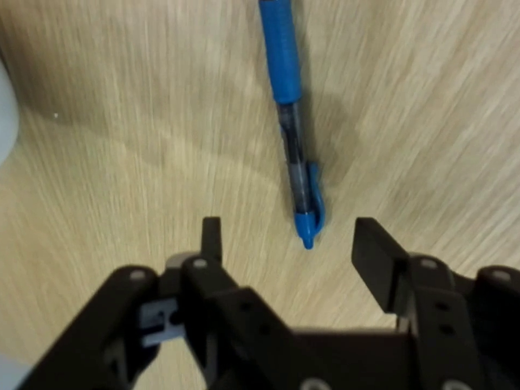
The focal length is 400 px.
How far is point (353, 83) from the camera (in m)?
0.153
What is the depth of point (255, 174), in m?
0.201
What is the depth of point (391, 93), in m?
0.151
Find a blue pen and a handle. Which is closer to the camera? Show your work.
Blue pen: pixel (305, 212), depth ≈ 19.3 cm
Handle: pixel (277, 28), depth ≈ 14.0 cm
Compare the depths: 14.0 < 19.3
Answer: handle
